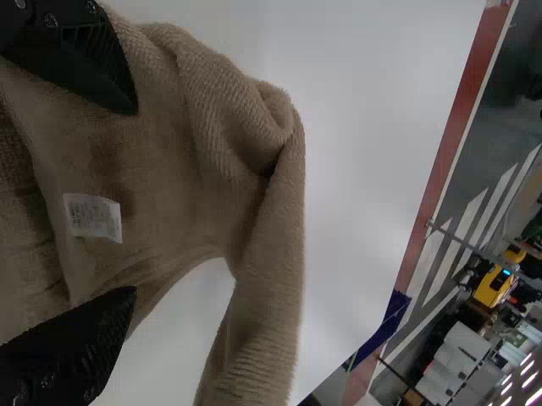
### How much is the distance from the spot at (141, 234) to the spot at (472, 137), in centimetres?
about 353.1 cm

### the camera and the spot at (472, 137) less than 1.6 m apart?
no

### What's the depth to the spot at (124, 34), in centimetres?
about 17.2 cm

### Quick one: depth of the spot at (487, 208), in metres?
about 5.046 m

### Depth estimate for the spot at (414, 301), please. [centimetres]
about 502.0 cm

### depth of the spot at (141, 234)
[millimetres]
about 244 mm

